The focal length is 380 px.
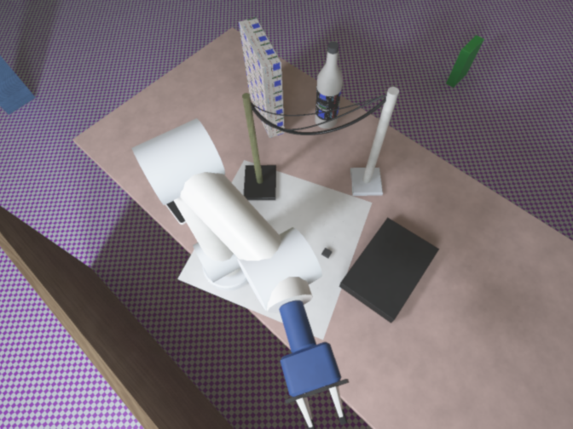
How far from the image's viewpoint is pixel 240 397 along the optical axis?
1.549 m

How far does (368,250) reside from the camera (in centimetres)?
104.5

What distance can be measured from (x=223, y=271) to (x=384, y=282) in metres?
0.418

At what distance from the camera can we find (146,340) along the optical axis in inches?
57.65

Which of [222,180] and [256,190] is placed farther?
[256,190]

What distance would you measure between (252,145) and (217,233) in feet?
1.360

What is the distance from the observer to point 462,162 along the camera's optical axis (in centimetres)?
203.9

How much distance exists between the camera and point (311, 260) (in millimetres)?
664

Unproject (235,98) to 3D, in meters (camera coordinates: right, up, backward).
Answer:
(-0.181, 0.415, -1.366)

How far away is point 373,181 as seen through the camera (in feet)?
3.856

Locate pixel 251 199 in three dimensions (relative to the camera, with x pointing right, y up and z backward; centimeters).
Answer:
(-10.5, 4.5, -116.6)

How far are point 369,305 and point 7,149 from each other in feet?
7.285

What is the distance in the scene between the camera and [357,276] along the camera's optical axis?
1.013m

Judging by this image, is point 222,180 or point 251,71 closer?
point 222,180

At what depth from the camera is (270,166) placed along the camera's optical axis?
121.1cm

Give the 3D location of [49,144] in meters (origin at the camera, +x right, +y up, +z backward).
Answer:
(-1.346, 0.399, -2.166)

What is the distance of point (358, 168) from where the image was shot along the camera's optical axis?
3.935 ft

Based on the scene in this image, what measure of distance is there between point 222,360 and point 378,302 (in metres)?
0.901

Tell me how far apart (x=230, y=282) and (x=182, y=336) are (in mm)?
794

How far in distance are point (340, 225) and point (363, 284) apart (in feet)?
0.654
